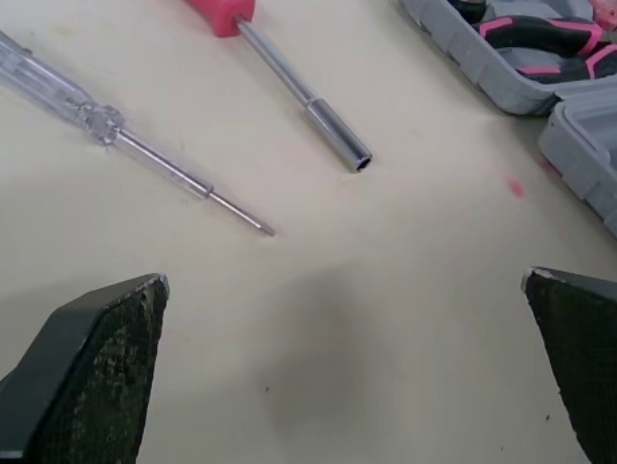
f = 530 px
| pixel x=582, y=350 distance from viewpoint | 3.3 inches |
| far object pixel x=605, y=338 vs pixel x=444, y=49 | Pixel x=444, y=49 |
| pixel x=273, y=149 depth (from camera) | 7.1 inches |
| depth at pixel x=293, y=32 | 9.1 inches |
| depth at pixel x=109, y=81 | 6.9 inches |
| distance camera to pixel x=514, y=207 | 8.0 inches |
